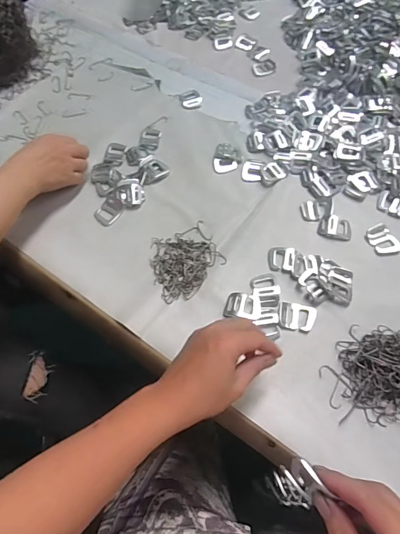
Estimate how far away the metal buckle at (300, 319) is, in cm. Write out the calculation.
Edges: (279, 312), (316, 317)
True size ~ 4.7 cm
Apparent size = sqrt((316 - 279)**2 + (317 - 312)**2) = 37 px
Focal length ~ 380 px
Depth = focal length * true size / apparent size = 380 * 4.7 / 37 = 48.3 cm
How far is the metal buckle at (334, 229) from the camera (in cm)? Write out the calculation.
Edges: (317, 230), (351, 230)
True size ~ 4.8 cm
Apparent size = 351 - 317 = 34 px
Depth = focal length * true size / apparent size = 380 * 4.8 / 34 = 53.6 cm
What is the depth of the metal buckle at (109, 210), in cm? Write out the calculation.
Edges: (119, 199), (99, 223)
True size ~ 4.6 cm
Apparent size = sqrt((119 - 99)**2 + (223 - 199)**2) = 31 px
Depth = focal length * true size / apparent size = 380 * 4.6 / 31 = 56.4 cm
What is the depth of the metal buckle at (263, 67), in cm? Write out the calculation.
Edges: (252, 73), (275, 64)
True size ~ 4.7 cm
Apparent size = sqrt((275 - 252)**2 + (73 - 64)**2) = 25 px
Depth = focal length * true size / apparent size = 380 * 4.7 / 25 = 71.4 cm
